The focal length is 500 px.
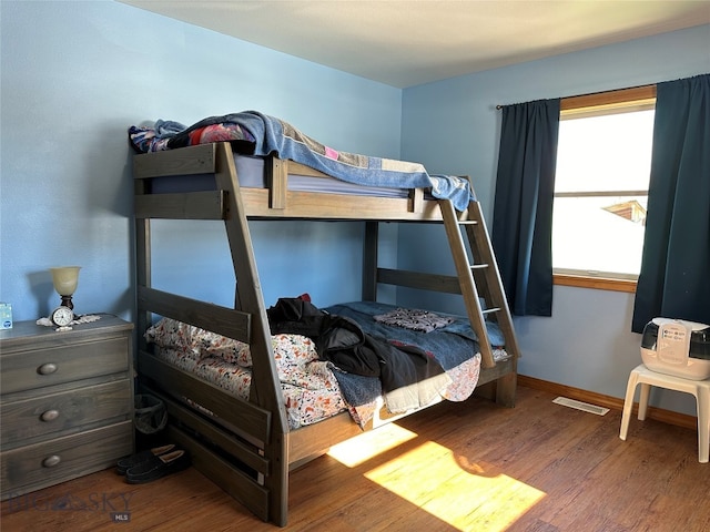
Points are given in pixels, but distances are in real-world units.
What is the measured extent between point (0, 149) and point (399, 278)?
2.64 meters

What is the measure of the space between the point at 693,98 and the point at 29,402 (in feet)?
12.3

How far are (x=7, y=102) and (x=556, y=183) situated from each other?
131 inches

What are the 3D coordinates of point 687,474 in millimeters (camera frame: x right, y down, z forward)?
(1645, 1036, 2457)

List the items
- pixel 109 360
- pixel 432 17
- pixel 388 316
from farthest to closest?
pixel 388 316 > pixel 432 17 > pixel 109 360

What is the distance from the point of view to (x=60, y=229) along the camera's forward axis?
2.56m

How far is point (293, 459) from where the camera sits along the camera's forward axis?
6.50 ft

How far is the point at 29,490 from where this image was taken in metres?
2.14

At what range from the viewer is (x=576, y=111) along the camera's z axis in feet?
11.2

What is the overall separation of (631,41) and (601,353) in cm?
201

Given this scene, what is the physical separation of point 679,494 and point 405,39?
290 centimetres

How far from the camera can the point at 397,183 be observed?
8.93 feet

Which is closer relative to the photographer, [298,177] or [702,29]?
[298,177]

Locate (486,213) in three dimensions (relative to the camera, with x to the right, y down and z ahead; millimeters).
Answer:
(1025, -411, 3867)

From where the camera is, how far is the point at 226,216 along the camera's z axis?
2027 mm

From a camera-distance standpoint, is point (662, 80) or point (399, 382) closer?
point (399, 382)

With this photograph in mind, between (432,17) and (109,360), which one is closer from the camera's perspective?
(109,360)

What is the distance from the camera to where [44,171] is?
2.49m

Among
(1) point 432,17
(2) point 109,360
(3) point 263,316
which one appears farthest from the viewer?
(1) point 432,17

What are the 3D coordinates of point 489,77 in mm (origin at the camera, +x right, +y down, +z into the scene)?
(1032, -1448, 3799)

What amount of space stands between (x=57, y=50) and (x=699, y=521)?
3.66 meters

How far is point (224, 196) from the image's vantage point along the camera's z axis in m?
2.02

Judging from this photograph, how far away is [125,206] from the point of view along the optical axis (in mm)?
2787
